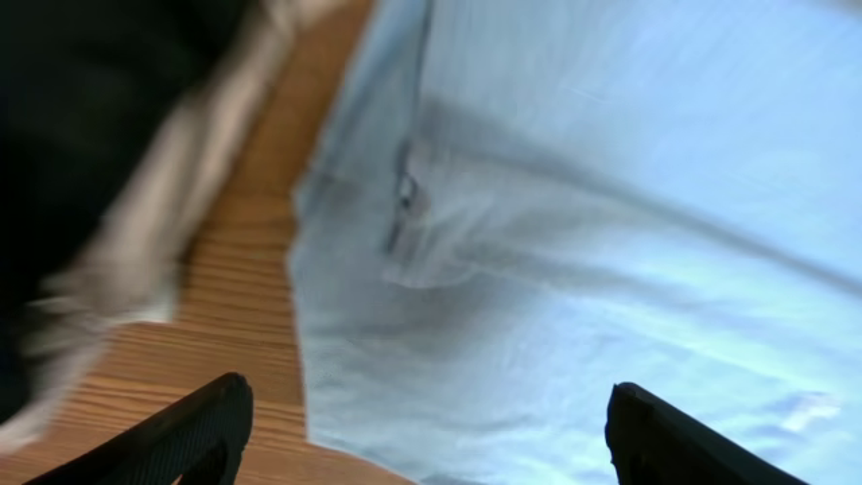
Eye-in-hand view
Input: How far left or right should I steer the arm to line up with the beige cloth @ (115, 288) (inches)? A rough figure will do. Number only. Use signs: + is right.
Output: -4
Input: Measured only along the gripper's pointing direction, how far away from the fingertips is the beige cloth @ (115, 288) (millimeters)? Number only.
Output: 57
